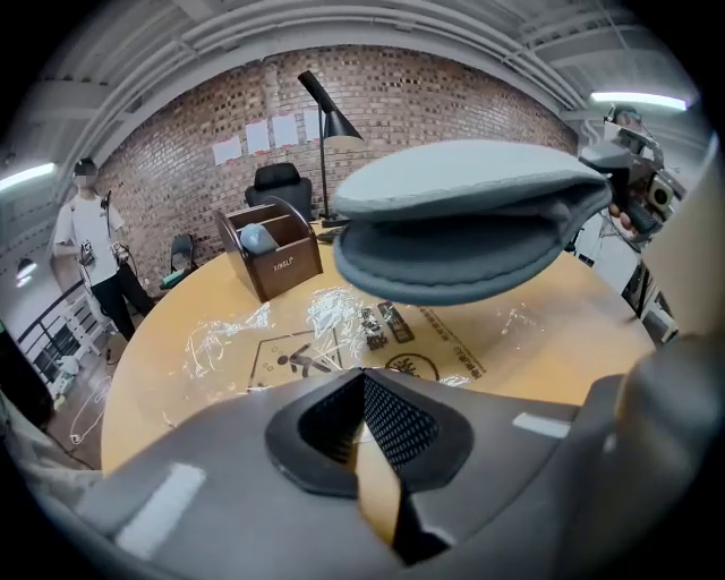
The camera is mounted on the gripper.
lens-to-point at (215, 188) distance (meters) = 1.245
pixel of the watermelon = no watermelon visible
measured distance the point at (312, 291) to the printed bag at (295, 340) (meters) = 0.081
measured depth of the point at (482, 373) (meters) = 0.099
